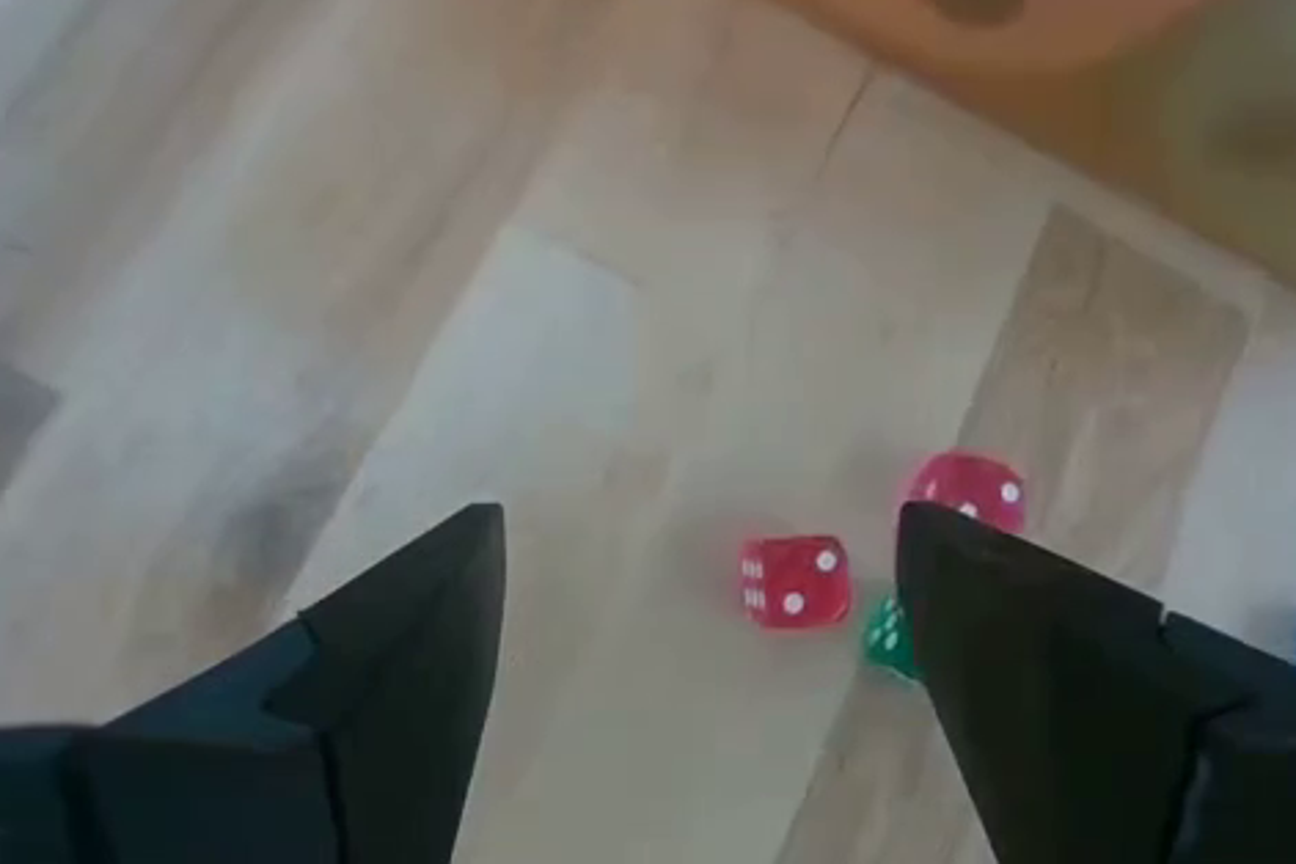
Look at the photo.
> How wide is the pink die at pixel <788, 565> where the fingers would close on it? Answer in centimetres.
Roughly 1.7 cm.
> depth of the tiny green die at pixel <881, 642>
Answer in centimetres.
It's about 14.7 cm away.
